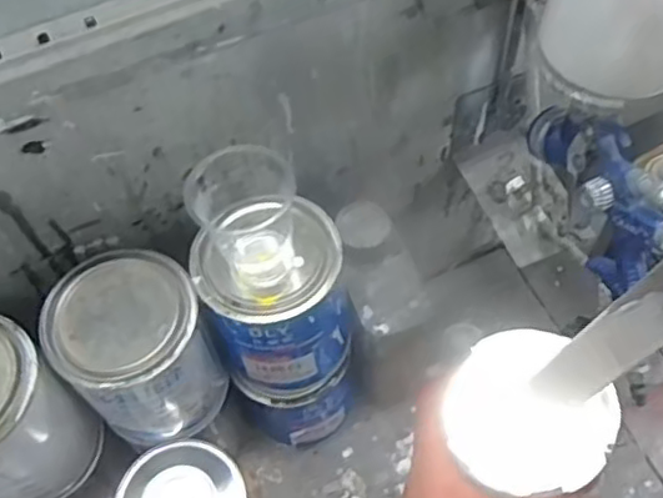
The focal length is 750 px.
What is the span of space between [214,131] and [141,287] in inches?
4.84

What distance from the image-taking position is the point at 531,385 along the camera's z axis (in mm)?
403

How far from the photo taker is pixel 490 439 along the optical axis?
1.274 ft

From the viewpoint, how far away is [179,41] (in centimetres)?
40.7

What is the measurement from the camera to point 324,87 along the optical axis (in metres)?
0.529

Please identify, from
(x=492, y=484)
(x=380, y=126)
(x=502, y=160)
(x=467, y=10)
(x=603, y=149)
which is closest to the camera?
(x=492, y=484)

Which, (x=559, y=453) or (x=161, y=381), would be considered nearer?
(x=559, y=453)

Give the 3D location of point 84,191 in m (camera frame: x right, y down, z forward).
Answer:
(-0.165, -0.037, 0.507)

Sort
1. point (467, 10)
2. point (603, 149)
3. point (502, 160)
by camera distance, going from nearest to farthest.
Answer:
1. point (603, 149)
2. point (467, 10)
3. point (502, 160)

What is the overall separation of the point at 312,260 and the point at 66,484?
0.897 feet

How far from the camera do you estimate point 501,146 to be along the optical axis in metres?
0.657

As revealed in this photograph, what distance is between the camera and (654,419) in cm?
73.5

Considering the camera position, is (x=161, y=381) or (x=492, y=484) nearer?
(x=492, y=484)

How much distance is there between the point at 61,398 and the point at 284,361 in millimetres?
163

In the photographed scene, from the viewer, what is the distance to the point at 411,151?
2.076 ft

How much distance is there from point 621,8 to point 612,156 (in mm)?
115

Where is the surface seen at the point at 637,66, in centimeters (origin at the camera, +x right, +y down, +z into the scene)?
(16.2, -9.6, 40.0)

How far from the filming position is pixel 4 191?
479mm

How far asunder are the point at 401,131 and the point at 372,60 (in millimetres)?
93

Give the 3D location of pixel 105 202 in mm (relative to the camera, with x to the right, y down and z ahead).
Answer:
(-156, -31, 524)

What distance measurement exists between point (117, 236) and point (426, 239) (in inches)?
12.42

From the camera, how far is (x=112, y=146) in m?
0.489

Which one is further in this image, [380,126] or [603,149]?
[380,126]
